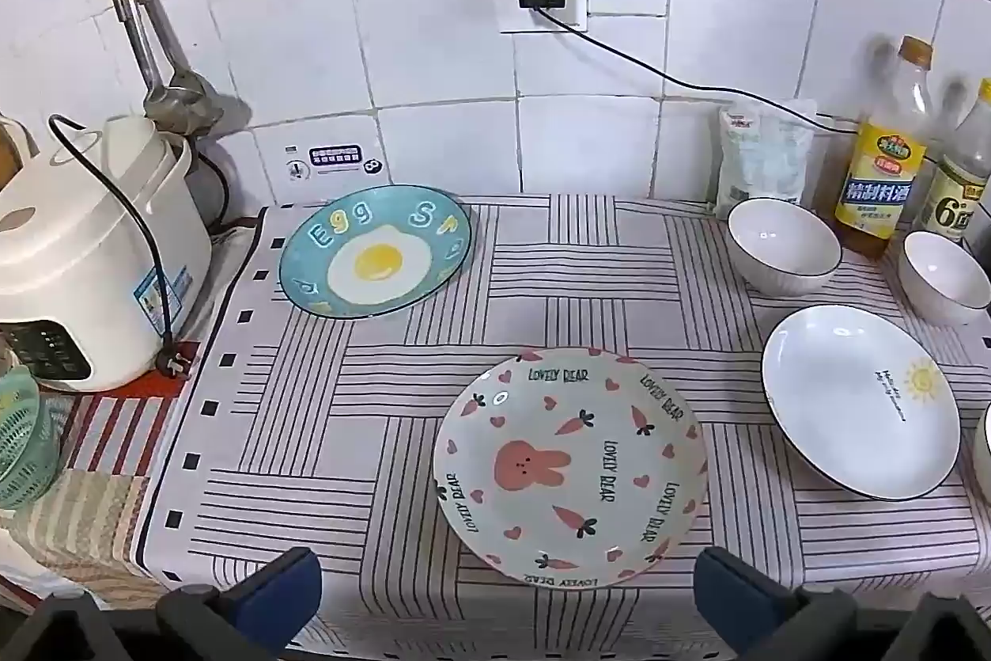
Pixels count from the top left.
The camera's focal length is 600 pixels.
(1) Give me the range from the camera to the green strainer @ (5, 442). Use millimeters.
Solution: 455 millimeters.
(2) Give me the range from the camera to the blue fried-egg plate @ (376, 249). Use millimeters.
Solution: 622 millimeters.
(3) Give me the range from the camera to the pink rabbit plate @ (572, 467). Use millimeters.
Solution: 465 millimeters.
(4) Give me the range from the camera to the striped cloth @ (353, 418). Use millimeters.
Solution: 509 millimeters.
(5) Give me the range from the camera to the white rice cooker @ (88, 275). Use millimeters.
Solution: 429 millimeters.
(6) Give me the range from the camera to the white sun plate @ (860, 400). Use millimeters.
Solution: 477 millimeters.
